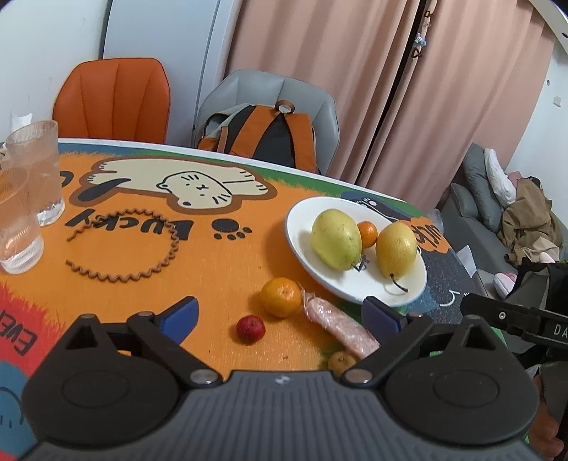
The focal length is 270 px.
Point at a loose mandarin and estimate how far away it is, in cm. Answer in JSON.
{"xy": [280, 296], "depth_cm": 24.4}
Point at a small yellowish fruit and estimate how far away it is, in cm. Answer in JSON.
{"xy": [342, 361], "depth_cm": 21.5}
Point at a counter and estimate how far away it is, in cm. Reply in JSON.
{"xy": [149, 280], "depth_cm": 25.0}
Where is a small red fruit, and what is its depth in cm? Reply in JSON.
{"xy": [250, 329], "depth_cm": 22.2}
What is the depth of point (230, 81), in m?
0.775
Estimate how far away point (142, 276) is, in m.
0.251
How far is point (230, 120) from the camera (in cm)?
74.8
